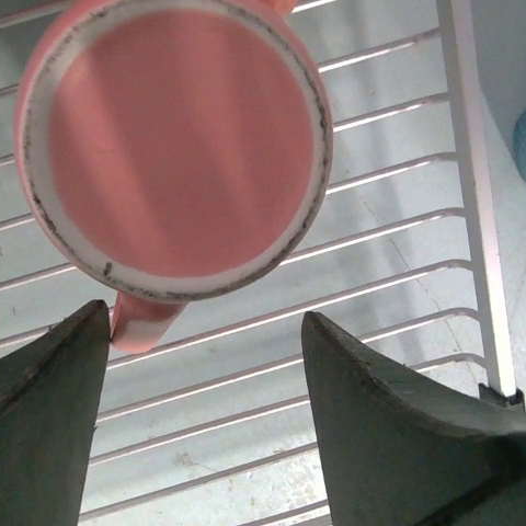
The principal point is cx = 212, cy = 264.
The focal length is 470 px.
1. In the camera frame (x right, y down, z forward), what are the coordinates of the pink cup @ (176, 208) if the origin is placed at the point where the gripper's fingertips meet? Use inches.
(-0.3, -1.2, -1.7)
